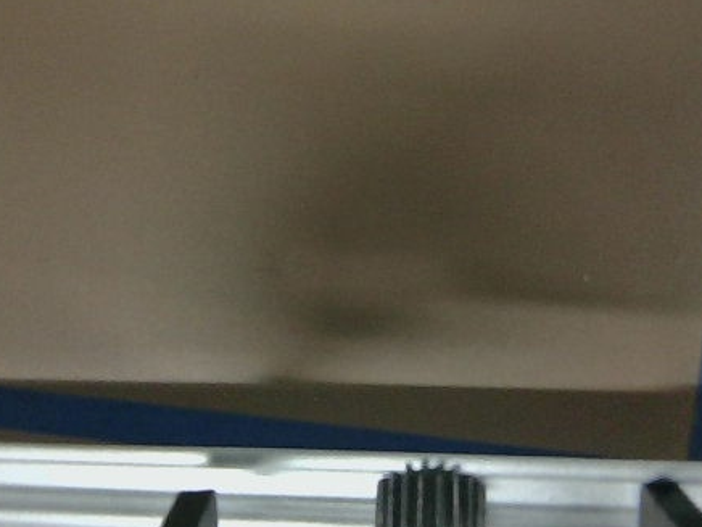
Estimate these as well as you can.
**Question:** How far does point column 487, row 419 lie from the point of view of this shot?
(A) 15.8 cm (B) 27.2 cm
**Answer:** (A) 15.8 cm

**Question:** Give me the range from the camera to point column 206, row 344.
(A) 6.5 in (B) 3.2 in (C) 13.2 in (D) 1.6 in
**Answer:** (A) 6.5 in

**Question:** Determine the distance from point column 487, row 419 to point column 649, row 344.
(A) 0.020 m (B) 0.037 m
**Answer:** (B) 0.037 m

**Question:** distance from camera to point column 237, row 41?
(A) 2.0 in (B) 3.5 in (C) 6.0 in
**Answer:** (C) 6.0 in

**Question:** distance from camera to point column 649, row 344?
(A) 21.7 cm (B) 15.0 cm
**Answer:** (B) 15.0 cm

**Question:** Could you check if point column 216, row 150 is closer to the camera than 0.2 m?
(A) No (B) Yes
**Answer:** (B) Yes

